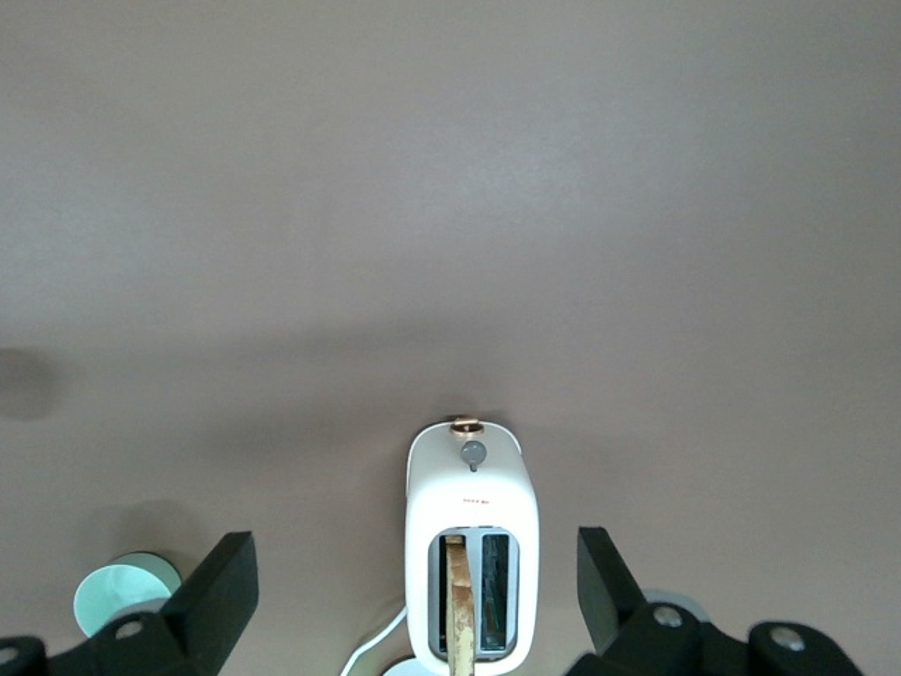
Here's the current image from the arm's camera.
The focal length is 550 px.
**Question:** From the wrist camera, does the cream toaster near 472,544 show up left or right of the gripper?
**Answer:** right

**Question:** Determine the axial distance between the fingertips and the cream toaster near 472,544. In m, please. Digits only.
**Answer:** 0.335

